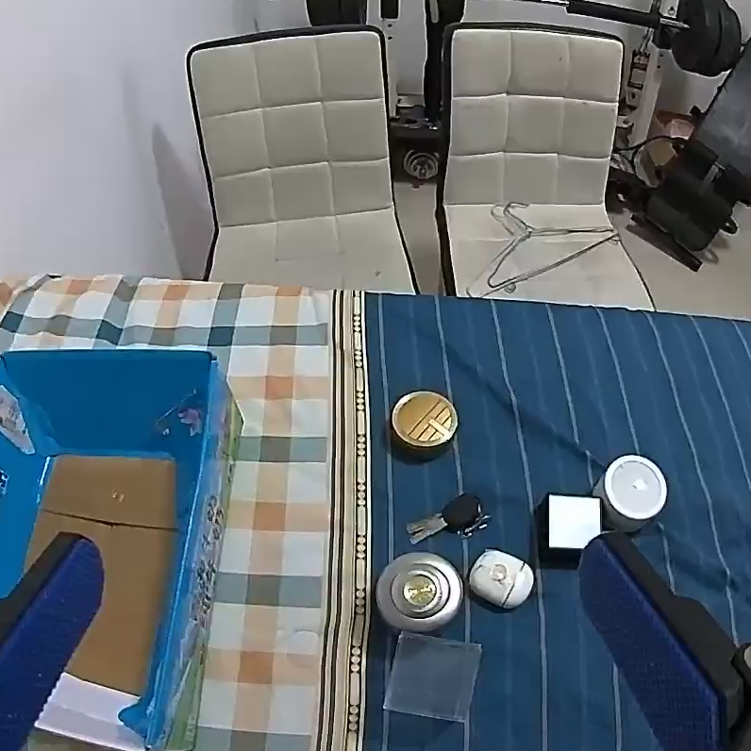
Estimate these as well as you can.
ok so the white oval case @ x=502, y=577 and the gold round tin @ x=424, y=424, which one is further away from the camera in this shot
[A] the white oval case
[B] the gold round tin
B
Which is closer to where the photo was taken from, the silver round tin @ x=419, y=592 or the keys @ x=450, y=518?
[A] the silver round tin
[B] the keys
A
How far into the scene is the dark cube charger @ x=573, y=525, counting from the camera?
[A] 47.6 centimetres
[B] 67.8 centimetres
A
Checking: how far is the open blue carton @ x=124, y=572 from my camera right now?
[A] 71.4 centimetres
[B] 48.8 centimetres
B
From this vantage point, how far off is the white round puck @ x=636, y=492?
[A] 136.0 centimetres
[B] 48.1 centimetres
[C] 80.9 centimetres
B
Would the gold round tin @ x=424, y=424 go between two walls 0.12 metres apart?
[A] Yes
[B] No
A
